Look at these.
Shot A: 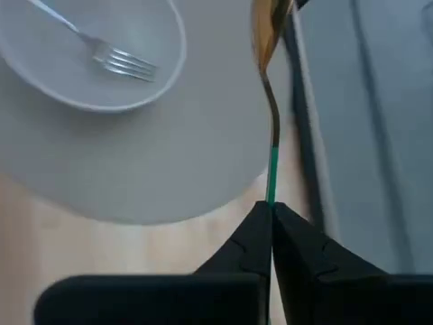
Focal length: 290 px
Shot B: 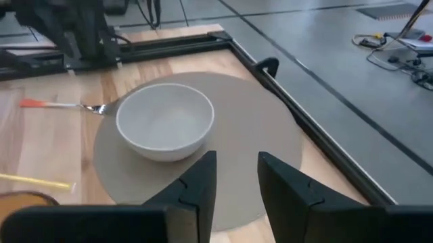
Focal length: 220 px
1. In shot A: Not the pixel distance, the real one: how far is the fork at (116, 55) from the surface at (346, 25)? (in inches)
74.9
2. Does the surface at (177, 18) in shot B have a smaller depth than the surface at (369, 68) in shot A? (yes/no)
No
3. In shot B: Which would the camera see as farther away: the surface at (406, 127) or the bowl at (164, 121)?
surface at (406, 127)
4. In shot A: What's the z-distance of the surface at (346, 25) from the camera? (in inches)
70.8
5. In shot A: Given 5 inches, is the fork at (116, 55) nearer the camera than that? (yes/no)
No
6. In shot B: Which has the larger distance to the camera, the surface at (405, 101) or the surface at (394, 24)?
surface at (394, 24)
